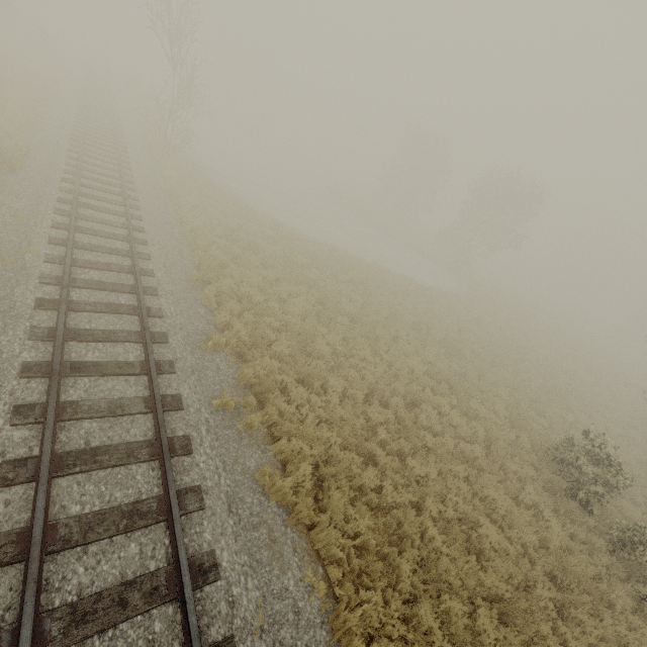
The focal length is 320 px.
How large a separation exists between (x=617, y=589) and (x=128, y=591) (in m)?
10.8

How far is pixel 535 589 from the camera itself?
7.30m

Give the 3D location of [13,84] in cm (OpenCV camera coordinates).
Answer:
(-1923, -1484, 2008)

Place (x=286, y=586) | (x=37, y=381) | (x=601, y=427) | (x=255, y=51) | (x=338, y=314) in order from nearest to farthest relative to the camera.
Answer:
(x=286, y=586)
(x=37, y=381)
(x=338, y=314)
(x=601, y=427)
(x=255, y=51)

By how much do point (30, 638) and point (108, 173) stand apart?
1635 cm

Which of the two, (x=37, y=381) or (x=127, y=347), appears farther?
(x=127, y=347)

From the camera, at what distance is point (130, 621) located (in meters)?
3.82

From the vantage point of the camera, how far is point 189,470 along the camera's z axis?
552 centimetres

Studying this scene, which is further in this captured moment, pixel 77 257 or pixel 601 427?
pixel 601 427

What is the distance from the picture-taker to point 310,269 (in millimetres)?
16438

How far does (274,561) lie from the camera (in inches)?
201

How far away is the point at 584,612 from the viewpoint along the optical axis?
6.75 m

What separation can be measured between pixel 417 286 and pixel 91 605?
899 inches

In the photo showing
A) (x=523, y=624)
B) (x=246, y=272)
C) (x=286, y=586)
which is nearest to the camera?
(x=286, y=586)

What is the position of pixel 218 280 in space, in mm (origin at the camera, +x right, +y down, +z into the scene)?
(-3629, -1490, 11219)

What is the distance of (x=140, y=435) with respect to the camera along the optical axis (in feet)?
18.5

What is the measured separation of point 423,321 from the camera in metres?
17.5

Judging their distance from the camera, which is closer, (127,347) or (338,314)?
(127,347)

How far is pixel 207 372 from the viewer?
25.3 feet

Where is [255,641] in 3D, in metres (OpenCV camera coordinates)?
(-0.88, 4.10, 4.17)

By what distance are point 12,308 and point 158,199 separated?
32.7 feet
